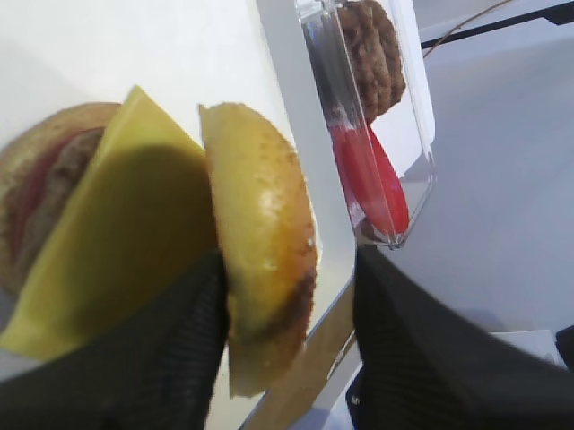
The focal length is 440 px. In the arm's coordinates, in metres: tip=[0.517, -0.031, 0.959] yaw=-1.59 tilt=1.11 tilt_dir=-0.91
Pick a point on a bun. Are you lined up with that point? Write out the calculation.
Bun: at (260, 232)
Going straight down, the gripper lands at: (291, 295)
Offset right in the picture ≈ -0.020 m
Offset up in the picture ≈ 0.016 m
Picture right, in the arm's axes = (cos(yaw), sin(yaw)) = (cos(-1.59), sin(-1.59)) = (-0.019, -1.000)
Picture up, in the arm's axes = (-sin(yaw), cos(yaw)) = (1.000, -0.019)
Move = offset right × picture right + offset up × picture up = -0.020 × (-0.019, -1.000) + 0.016 × (1.000, -0.019) = (0.016, 0.020) m
Target = tip + move = (0.517, -0.031) + (0.016, 0.020) = (0.533, -0.011) m
Length of the move = √(0.016² + 0.020²) = 0.026 m
Lined up (within 0.02 m)? 0.026 ≥ 0.02, so no
